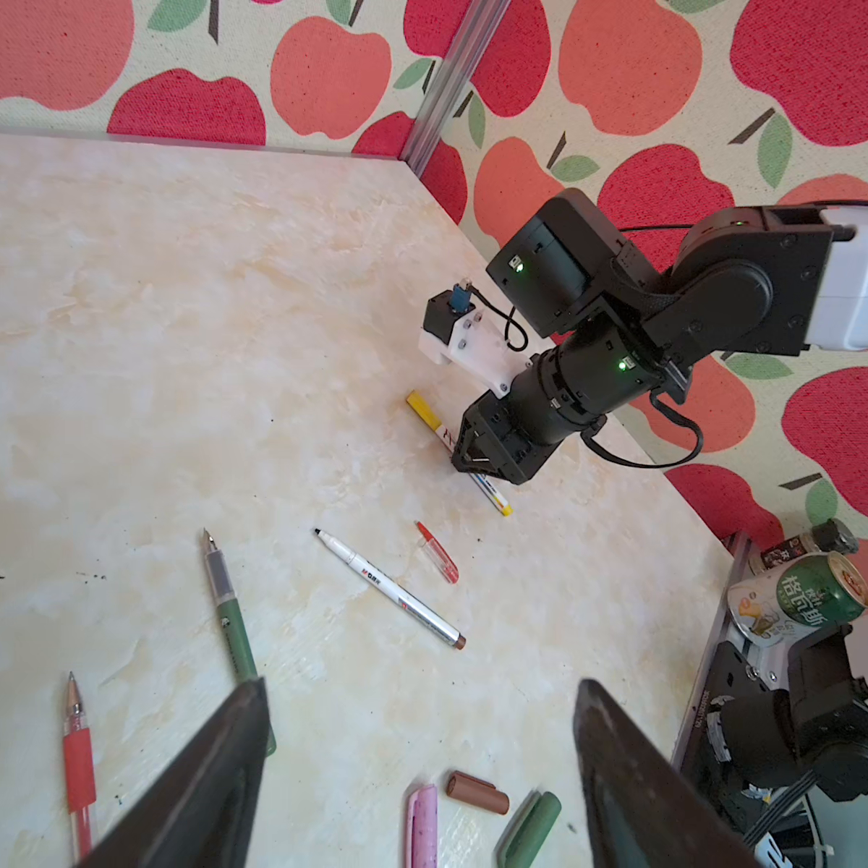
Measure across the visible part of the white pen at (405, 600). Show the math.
True size ≈ 13.3 cm
Edge pixels: (314, 529), (463, 645)
Apparent size = √((463 - 314)² + (645 - 529)²) = 189 px
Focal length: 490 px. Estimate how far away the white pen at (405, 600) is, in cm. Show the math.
Depth = focal length × true size / apparent size = 490 × 13.3 / 189 = 34.5 cm
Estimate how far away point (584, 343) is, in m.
0.309
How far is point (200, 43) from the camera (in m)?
0.491
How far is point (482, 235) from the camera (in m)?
0.786
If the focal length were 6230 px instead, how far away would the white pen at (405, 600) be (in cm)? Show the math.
Depth = focal length × true size / apparent size = 6230 × 13.3 / 189 = 438.4 cm
